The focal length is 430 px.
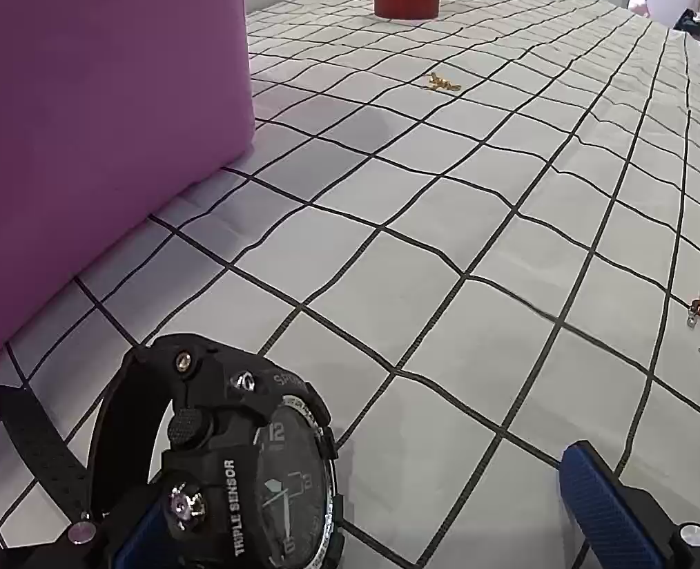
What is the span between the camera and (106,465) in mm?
87

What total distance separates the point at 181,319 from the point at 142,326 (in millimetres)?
17

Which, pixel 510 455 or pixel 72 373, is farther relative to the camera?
pixel 72 373

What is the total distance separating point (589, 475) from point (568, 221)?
4.76 inches

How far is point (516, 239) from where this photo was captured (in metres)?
0.162

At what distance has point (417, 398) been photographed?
12.1 cm

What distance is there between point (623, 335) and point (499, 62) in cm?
26.3

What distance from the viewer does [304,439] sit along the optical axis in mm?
88

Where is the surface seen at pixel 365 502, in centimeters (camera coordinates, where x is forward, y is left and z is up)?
(10.2, -0.3, -5.8)

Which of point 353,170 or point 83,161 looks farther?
point 353,170

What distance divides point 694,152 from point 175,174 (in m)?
0.330

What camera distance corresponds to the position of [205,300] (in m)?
0.153

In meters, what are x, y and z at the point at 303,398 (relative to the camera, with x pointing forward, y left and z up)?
(0.091, 0.011, -0.025)

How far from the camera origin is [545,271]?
0.150 m

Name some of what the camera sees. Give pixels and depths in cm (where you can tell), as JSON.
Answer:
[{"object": "black sport watch", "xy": [244, 485], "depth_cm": 6.1}, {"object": "purple bin", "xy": [10, 140]}]

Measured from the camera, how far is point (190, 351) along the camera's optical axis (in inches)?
2.98

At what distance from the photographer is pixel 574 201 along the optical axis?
178 mm

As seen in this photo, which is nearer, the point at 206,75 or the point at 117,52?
the point at 117,52
